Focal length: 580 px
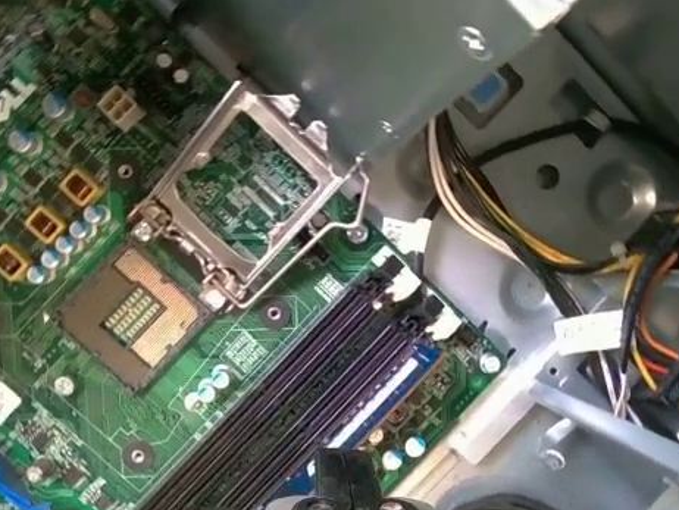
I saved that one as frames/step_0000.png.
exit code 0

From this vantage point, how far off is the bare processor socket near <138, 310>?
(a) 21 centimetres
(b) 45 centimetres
(a) 21 centimetres
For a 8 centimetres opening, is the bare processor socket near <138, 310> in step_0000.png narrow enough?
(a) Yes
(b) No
(a) Yes
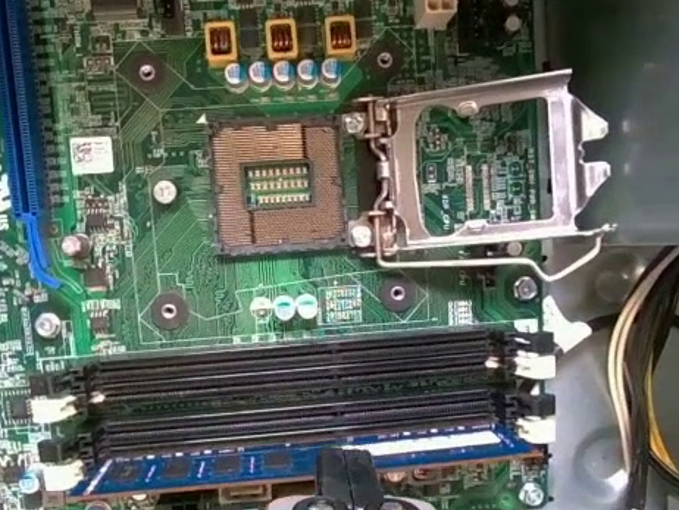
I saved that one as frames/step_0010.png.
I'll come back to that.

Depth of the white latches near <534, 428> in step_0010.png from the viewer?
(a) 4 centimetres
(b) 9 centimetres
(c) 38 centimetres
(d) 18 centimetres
(d) 18 centimetres
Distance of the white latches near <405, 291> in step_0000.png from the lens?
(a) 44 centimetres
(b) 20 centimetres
(b) 20 centimetres
